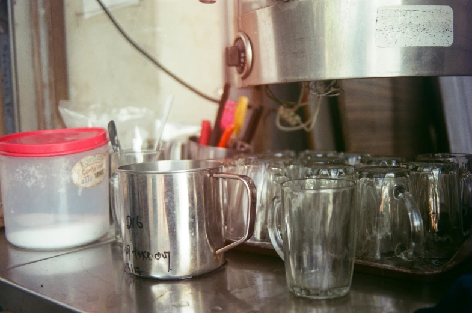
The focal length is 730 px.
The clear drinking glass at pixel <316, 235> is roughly 8 cm across.
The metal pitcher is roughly 13 cm across.
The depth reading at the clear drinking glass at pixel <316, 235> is 70 cm.
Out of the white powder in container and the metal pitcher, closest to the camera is the metal pitcher.
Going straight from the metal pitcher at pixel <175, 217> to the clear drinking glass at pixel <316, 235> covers 15 cm.
